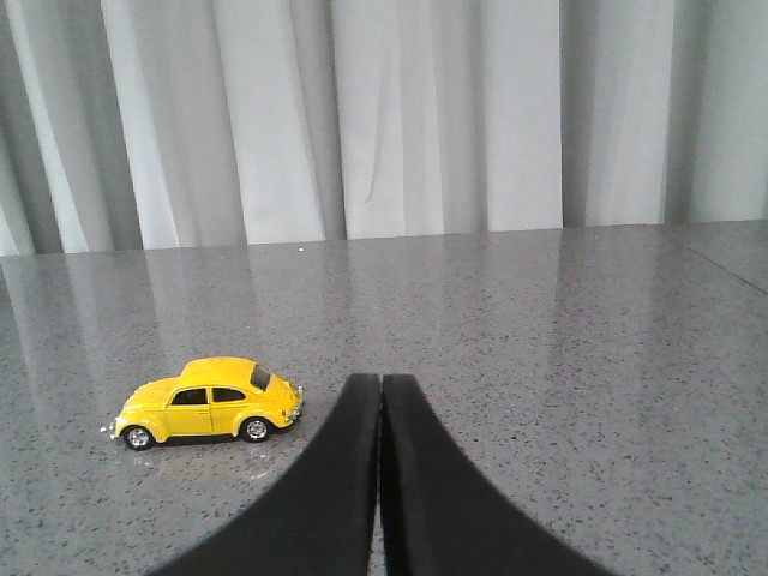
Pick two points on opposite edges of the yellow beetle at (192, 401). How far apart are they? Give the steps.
True size ≈ 10.4 cm
Edges: (123, 407), (300, 394)
Size in pixels = √((300 − 123)² + (407 − 394)²) = 177 px
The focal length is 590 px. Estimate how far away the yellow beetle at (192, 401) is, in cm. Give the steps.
Distance = focal length × true size ÷ size in pixels = 590 × 10.4 ÷ 177 = 34.7 cm
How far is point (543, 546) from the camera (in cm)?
6.2
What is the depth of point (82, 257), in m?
0.751
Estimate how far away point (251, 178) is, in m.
0.734
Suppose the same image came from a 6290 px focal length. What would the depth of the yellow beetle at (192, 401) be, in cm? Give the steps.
Distance = focal length × true size ÷ size in pixels = 6290 × 10.4 ÷ 177 = 369.6 cm
